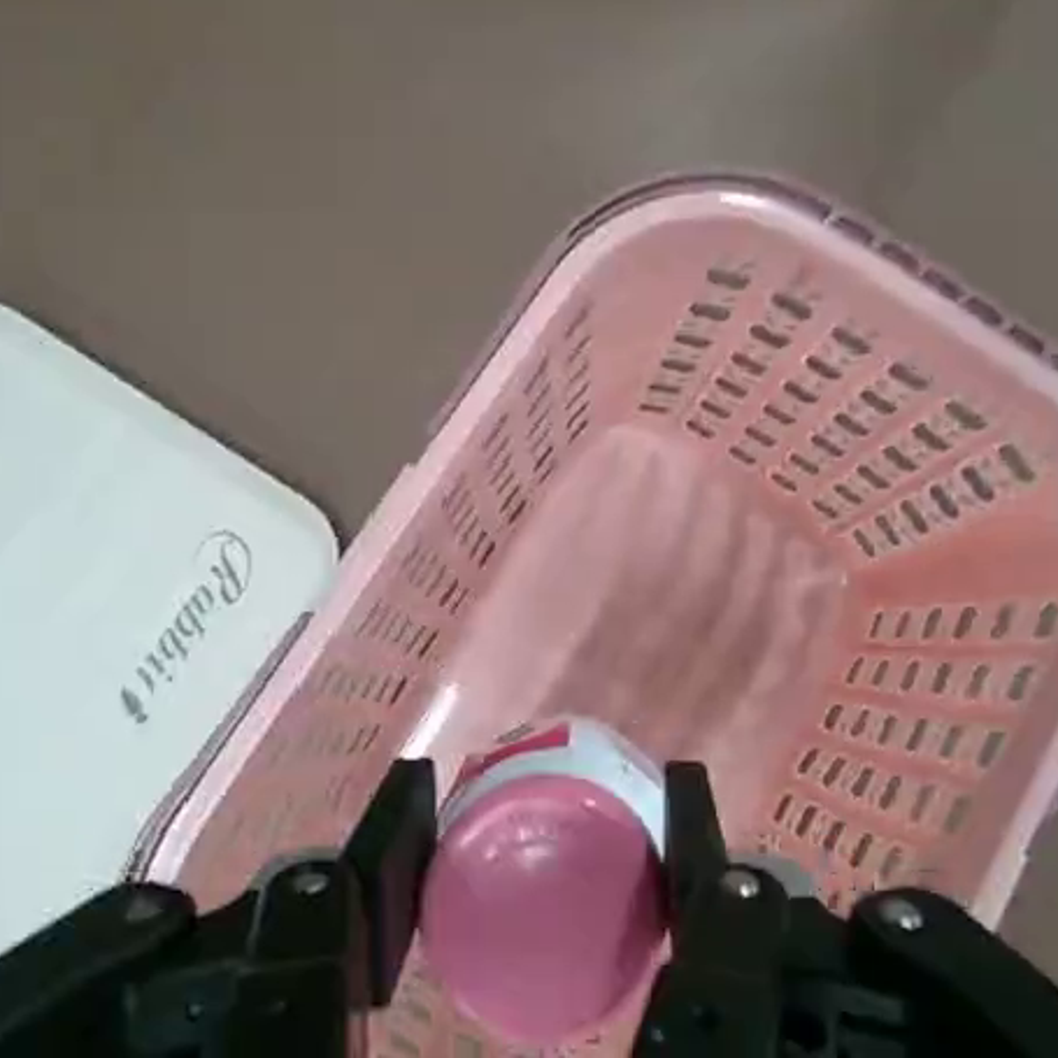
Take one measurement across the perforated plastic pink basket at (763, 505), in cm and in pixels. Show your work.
Actual size ≈ 19.7 cm
Edges: (403, 475), (1010, 892)
Size in pixels = √((1010 − 403)² + (892 − 475)²) = 736 px
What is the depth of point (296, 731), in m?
0.251
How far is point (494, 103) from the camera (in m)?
0.447
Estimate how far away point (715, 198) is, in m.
0.257
